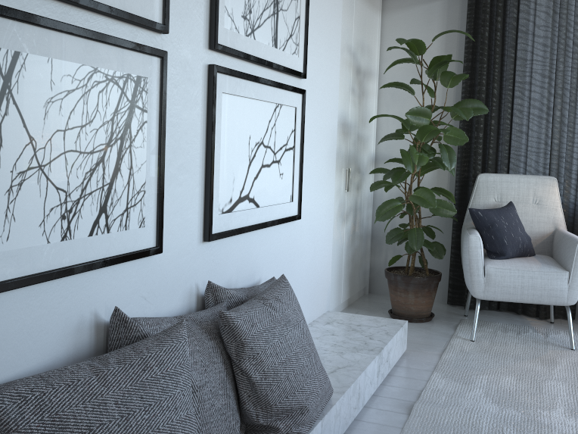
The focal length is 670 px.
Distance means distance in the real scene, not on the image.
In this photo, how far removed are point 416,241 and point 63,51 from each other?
8.16 ft

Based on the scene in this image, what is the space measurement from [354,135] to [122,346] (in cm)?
253

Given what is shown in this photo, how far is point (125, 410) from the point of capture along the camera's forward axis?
1.33 meters

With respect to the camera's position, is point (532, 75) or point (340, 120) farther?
point (532, 75)

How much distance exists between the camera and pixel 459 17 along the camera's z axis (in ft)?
13.2

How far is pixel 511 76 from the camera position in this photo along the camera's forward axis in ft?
12.6

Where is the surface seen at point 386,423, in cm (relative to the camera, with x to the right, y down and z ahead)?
(33, 70, 231)

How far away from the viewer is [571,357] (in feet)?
10.2

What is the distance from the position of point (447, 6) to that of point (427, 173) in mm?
1032

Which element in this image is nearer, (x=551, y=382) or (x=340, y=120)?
(x=551, y=382)

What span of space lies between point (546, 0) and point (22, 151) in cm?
332

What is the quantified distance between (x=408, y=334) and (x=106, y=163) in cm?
229

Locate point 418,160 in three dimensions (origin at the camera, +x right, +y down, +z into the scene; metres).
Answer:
(0.65, -0.28, 3.35)

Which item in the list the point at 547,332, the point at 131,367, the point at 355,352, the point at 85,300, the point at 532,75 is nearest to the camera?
the point at 131,367

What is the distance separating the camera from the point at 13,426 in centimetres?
120

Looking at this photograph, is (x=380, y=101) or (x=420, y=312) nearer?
(x=420, y=312)

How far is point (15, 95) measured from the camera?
49.0 inches

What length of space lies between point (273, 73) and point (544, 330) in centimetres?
216

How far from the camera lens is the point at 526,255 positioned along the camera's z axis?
3.51 meters

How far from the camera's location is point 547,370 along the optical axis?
9.56 feet

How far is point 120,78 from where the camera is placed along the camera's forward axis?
154 centimetres

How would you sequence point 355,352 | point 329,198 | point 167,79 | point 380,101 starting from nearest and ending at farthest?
point 167,79
point 355,352
point 329,198
point 380,101

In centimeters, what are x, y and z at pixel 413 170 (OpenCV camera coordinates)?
(64, -24, 344)
